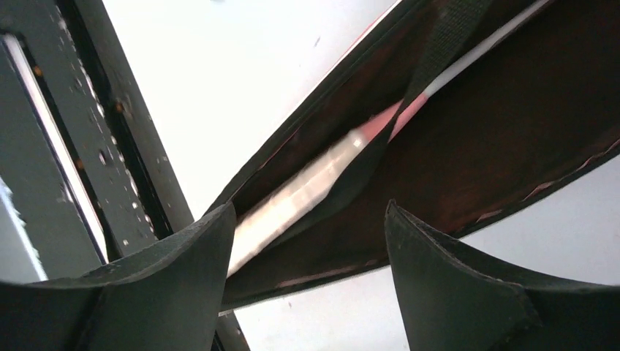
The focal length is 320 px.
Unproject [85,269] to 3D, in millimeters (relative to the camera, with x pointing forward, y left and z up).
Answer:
(307, 223, -92)

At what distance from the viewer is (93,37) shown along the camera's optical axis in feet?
0.955

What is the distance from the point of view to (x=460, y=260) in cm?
8.3

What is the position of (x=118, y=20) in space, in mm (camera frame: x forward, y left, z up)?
(287, 178, 143)

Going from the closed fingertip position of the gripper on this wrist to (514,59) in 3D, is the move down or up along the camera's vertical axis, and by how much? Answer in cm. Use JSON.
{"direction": "up", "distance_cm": 9.3}

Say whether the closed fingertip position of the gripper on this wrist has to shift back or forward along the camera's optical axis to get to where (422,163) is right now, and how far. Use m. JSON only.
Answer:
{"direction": "forward", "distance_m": 0.077}

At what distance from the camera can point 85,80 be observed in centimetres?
29.1

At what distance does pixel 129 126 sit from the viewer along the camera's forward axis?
0.980 ft

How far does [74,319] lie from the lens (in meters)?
0.050

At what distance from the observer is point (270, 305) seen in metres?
0.309

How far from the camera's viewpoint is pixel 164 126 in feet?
0.967

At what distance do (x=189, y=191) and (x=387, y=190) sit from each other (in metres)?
0.185

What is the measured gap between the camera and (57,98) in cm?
29.4

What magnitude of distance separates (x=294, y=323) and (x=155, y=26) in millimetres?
310

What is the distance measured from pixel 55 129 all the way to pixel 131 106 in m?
0.076

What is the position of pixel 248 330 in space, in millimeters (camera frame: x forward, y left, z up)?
(313, 64, -155)

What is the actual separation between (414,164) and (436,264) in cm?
14.8

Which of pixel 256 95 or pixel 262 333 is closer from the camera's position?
pixel 256 95

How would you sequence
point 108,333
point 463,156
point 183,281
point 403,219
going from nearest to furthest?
point 108,333, point 183,281, point 403,219, point 463,156

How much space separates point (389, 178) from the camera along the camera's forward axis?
0.231m

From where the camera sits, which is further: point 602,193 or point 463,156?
point 602,193

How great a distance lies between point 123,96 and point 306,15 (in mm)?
187

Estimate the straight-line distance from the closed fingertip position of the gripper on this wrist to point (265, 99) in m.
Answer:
0.169

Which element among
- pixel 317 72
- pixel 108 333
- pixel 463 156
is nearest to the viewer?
pixel 108 333

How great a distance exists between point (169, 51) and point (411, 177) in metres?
0.241

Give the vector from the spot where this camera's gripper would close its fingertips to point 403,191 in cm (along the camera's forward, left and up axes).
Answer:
(8.0, -6.7, 0.5)

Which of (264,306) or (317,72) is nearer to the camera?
(317,72)
